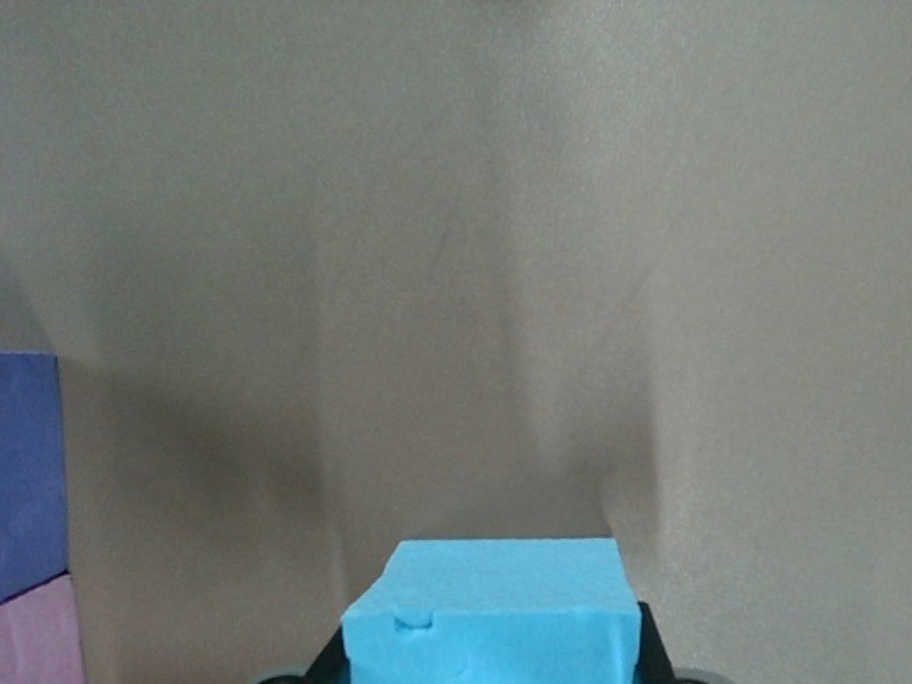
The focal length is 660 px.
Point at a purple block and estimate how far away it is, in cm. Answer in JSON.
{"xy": [32, 507], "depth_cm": 16.5}
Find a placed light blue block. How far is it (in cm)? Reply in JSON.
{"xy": [494, 647], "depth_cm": 12.5}
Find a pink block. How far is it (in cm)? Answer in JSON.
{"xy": [39, 659], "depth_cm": 16.6}
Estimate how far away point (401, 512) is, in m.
0.179
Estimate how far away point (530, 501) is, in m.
0.180
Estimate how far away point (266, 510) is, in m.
0.178
